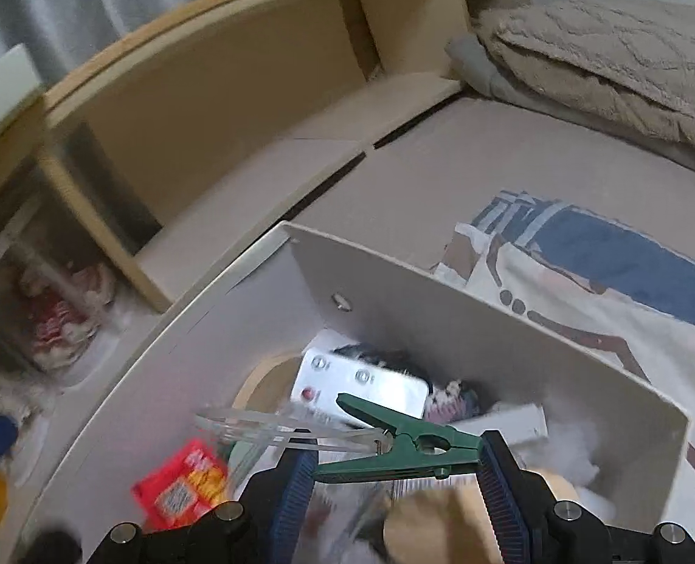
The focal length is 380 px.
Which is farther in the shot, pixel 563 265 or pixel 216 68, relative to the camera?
pixel 216 68

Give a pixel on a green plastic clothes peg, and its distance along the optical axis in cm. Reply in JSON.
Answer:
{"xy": [402, 443], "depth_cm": 10.4}

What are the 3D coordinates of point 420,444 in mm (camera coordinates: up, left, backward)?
(-50, -22, -107)

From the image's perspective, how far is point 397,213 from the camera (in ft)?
1.400

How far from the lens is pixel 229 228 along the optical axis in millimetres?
478

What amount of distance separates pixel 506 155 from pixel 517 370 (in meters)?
0.377

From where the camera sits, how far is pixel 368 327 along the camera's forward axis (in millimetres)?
272

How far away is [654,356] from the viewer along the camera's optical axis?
0.643ft

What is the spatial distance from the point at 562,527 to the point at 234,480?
0.597 feet

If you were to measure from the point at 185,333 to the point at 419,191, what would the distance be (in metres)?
0.327

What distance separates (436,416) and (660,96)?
0.552 metres

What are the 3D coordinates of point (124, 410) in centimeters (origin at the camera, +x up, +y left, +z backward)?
(-7.1, 13.9, -19.1)

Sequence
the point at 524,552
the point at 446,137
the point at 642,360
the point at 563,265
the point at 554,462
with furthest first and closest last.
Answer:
the point at 446,137
the point at 563,265
the point at 642,360
the point at 554,462
the point at 524,552

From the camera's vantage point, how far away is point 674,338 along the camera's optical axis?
190mm

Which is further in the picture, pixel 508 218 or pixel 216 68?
pixel 216 68

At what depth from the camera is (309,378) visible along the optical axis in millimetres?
233

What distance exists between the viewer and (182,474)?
8.07 inches

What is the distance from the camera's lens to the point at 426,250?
1.218ft
